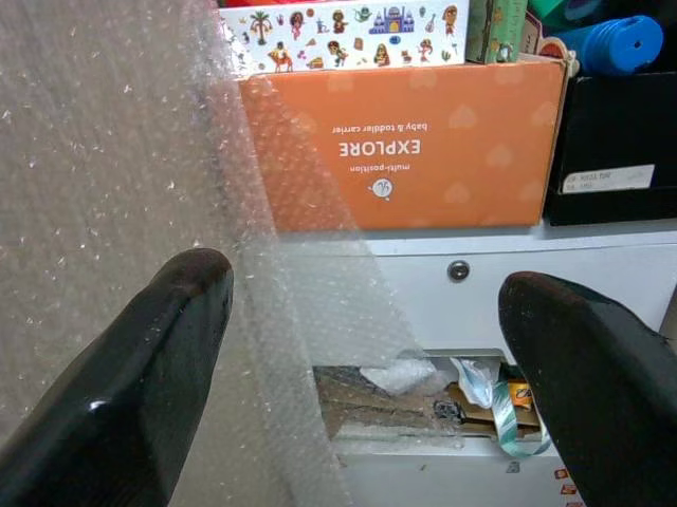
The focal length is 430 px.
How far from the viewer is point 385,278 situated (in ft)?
1.32

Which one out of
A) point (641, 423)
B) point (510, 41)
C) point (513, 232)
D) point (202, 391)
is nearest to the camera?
point (641, 423)

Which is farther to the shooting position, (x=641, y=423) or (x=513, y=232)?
(x=513, y=232)

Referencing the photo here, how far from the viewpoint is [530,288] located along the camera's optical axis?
0.299ft

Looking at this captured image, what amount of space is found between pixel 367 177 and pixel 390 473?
0.40 m

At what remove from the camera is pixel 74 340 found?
0.554 ft

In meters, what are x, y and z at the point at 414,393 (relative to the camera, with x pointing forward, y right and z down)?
(0.485, 0.085, 0.156)

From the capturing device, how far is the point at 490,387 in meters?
0.49

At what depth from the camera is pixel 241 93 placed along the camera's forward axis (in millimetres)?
318

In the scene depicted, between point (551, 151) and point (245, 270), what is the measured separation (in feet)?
0.86

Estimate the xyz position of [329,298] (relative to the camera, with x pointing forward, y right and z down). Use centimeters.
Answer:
(40.4, -0.9, 4.0)

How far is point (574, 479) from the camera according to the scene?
0.07m

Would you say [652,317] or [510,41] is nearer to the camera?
[510,41]

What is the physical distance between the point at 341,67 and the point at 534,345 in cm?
30.7

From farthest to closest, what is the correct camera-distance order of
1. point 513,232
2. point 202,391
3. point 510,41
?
point 513,232
point 510,41
point 202,391

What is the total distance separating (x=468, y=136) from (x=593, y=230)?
0.496ft

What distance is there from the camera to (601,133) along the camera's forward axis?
33.2 cm

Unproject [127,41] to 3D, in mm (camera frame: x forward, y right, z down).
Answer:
(206, -101, -103)

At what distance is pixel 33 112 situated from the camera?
15.7 centimetres

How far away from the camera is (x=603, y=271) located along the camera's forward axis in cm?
40.4

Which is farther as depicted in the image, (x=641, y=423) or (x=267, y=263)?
(x=267, y=263)

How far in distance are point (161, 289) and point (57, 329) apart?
0.12 meters

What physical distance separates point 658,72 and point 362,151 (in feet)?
0.72
